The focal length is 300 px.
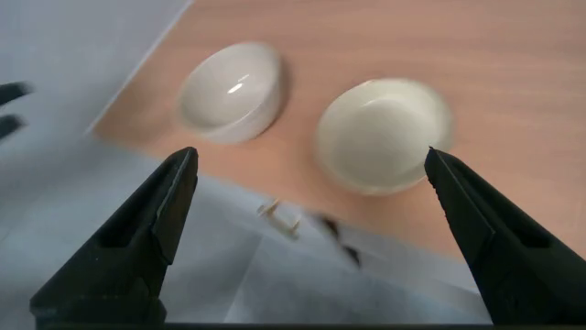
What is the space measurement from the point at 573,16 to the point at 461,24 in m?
0.12

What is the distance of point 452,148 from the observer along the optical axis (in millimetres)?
301

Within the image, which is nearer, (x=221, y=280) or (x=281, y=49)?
(x=281, y=49)

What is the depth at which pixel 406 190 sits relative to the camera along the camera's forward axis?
0.960ft

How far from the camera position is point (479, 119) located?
0.31 m

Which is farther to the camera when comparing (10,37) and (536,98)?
(10,37)

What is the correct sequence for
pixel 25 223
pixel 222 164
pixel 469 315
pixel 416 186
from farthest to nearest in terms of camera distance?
1. pixel 469 315
2. pixel 25 223
3. pixel 222 164
4. pixel 416 186

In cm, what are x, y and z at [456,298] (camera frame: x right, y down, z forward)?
(42.4, 34.7, 75.7)

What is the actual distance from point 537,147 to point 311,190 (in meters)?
0.22

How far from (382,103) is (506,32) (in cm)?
18.2

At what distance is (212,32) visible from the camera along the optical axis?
58.9cm

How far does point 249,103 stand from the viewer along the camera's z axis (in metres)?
0.44

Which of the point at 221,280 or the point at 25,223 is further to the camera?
the point at 221,280

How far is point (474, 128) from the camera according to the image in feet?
1.00

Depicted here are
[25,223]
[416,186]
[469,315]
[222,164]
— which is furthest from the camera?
[469,315]

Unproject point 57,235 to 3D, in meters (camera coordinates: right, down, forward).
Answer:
(-0.451, 0.137, 0.564)

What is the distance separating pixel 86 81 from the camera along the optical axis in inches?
21.24

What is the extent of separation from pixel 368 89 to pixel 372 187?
125mm

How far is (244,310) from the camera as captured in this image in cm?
109.4

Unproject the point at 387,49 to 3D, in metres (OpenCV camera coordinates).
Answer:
(0.133, -0.158, 0.409)

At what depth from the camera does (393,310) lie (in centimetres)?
91.5

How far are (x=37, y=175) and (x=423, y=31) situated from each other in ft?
2.19

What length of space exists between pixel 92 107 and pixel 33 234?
252 millimetres
